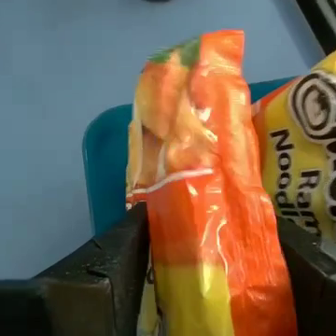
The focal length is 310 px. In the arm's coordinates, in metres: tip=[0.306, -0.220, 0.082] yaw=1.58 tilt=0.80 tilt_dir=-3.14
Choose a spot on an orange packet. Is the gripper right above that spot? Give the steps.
Orange packet: at (204, 187)
Where the gripper would land: (204, 221)
Error right in the image ≈ -0.003 m
Error up in the image ≈ -0.001 m
Image right, in the arm's axes = (cos(yaw), sin(yaw)) = (cos(1.58), sin(1.58)) = (-0.009, 1.000)
Image up, in the arm's axes = (-sin(yaw), cos(yaw)) = (-1.000, -0.009)
Move = error right × image right + error up × image up = -0.003 × (-0.009, 1.000) + (-0.001) × (-1.000, -0.009) = (0.001, -0.003) m
New position = tip + move = (0.306, -0.220) + (0.001, -0.003) = (0.307, -0.223) m
Length of the move = √(0.001² + (-0.003)²) = 0.003 m
Lined up (within 0.02 m)? 0.003 < 0.02, so yes
